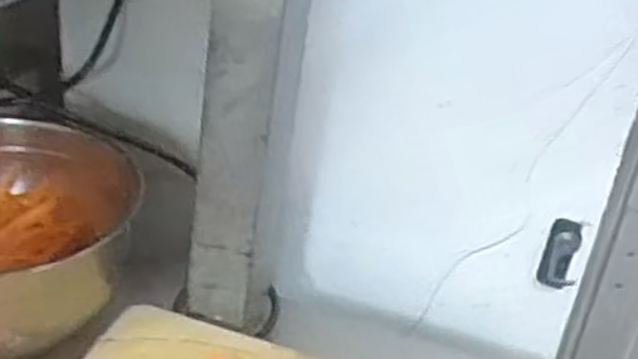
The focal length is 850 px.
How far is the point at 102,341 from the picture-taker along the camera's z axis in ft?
2.08

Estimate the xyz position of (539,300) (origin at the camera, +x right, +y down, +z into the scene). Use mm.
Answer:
(188, 103, 722)

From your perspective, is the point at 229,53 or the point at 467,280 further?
the point at 467,280

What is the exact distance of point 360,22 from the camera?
0.67 m

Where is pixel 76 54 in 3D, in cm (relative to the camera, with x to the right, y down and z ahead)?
(-19.8, -10.2, 71.3)

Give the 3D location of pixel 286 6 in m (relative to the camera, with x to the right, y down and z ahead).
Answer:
(-0.020, -0.106, 0.526)

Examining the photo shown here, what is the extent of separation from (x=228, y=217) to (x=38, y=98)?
21.0cm

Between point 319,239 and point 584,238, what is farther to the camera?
point 319,239

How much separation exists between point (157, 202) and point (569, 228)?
350 mm

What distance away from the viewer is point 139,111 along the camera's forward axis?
775mm

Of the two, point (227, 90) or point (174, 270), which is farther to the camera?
point (174, 270)

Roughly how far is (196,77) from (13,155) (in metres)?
0.16

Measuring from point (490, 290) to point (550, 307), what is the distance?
0.05m

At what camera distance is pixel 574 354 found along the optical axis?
724 mm

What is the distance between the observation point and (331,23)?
2.179ft

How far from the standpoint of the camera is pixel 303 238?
75.7 centimetres

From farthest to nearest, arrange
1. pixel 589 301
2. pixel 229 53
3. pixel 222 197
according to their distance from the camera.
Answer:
1. pixel 589 301
2. pixel 222 197
3. pixel 229 53

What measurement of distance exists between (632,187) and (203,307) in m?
0.34

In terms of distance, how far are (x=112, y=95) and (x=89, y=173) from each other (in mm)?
75

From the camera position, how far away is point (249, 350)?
0.64m

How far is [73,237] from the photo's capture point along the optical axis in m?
0.68

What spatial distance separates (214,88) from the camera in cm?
57.5

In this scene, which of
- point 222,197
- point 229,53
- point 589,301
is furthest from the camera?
point 589,301
